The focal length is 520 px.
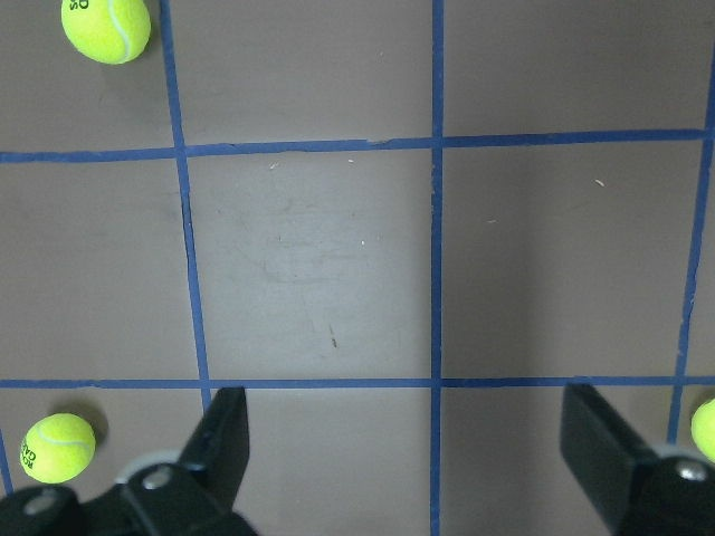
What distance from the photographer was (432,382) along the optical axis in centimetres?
53.0

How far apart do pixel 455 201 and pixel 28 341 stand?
1.508ft

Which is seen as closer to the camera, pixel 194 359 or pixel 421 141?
pixel 421 141

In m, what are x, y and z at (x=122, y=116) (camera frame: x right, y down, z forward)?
(-0.226, -0.138, 0.483)

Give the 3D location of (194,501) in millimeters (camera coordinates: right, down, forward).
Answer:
(-30, 41, 91)

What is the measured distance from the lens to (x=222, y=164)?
0.489m

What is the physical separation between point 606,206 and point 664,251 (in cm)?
7.2

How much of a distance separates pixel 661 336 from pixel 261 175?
1.361ft

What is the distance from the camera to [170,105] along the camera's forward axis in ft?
1.570

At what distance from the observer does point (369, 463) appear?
0.556 metres

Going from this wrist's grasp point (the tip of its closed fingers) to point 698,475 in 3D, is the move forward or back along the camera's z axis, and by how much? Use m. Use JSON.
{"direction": "back", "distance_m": 0.064}

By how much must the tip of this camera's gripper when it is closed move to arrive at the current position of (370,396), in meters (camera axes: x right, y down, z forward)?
(-0.008, 0.096, 0.378)

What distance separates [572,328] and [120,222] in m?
0.452

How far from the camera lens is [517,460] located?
546 mm

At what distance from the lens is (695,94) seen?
45.4cm

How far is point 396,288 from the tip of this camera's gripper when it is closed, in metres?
0.351

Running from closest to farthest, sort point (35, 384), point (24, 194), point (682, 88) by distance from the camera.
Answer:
point (682, 88), point (24, 194), point (35, 384)

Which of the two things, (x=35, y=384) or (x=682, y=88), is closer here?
(x=682, y=88)

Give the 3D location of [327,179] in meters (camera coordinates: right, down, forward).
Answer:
(-0.036, -0.081, 0.487)

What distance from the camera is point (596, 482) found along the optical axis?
0.121 meters

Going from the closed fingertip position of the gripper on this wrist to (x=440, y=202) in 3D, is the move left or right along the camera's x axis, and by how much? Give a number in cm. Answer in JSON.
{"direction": "right", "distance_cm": 5.7}

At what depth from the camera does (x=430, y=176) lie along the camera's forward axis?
482mm

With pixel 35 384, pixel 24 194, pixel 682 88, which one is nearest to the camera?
pixel 682 88

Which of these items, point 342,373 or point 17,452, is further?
point 17,452

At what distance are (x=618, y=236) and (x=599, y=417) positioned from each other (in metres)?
0.411

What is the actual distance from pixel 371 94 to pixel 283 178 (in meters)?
0.111

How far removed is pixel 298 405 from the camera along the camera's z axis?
544mm
